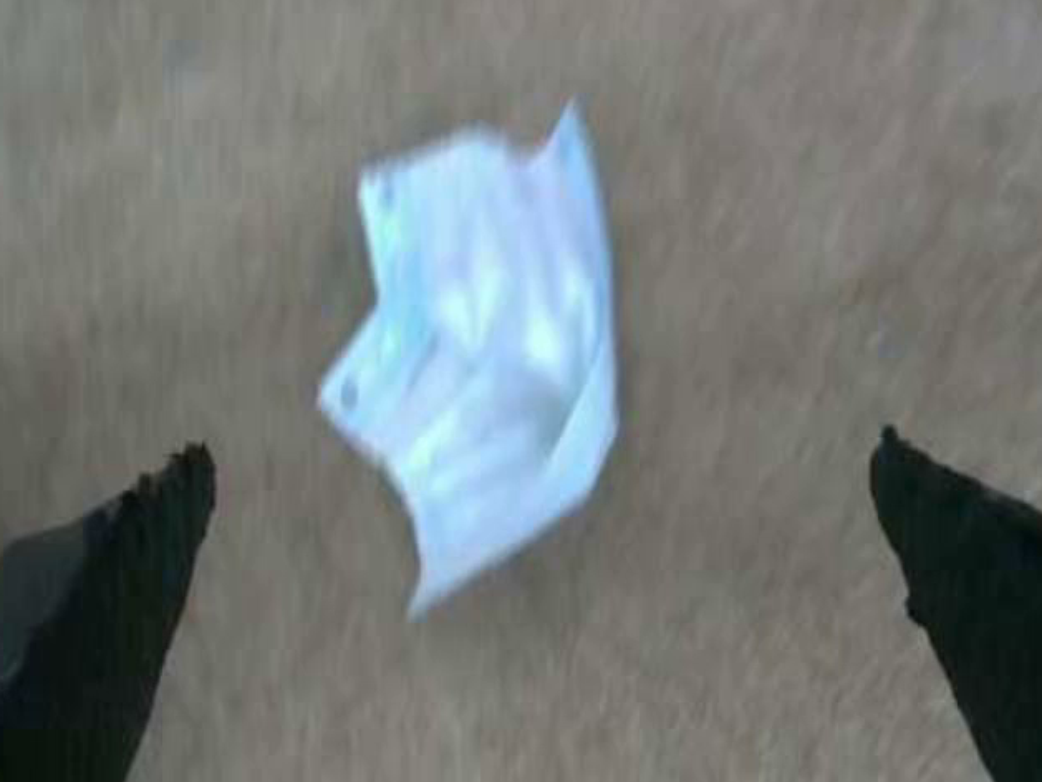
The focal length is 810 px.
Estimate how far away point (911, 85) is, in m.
0.28
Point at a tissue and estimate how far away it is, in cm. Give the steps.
Position in the image: (482, 362)
Opposite edges: (319, 399), (615, 335)
Apparent size = √((615 − 319)² + (399 − 335)²) = 303 px
Actual size ≈ 10.8 cm
Depth = focal length × actual size / apparent size = 810 × 10.8 / 303 = 28.9 cm
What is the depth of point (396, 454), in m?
0.29
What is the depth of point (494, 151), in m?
0.29
